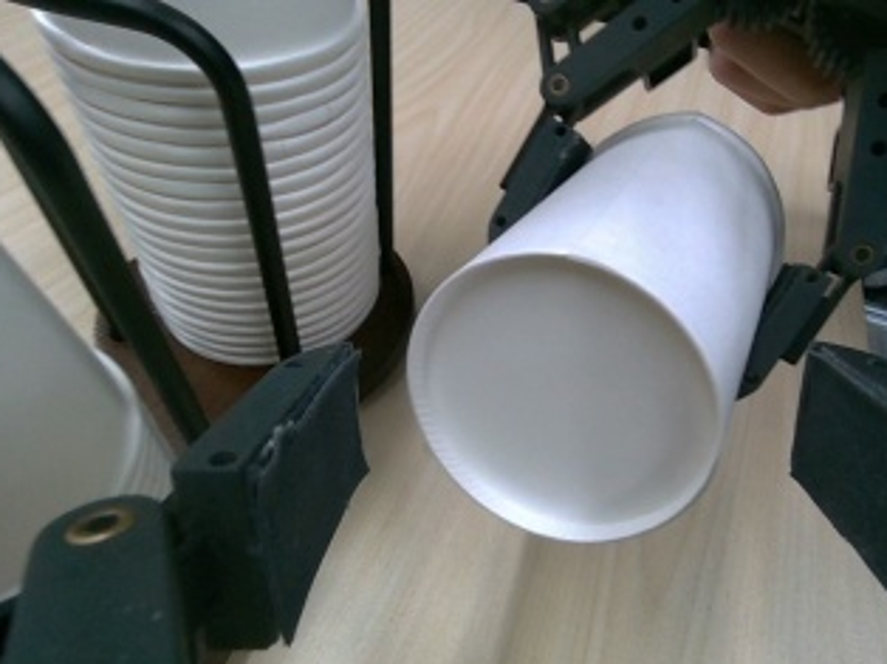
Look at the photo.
gripper opening for the cup seen at (586,332):
1.8 inches
depth at the cup seen at (586,332):
3.7 inches
